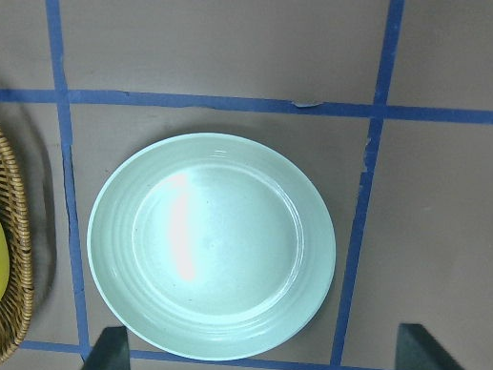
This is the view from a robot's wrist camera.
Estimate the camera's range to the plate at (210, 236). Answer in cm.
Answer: around 37 cm
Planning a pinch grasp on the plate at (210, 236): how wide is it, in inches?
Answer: around 8 in
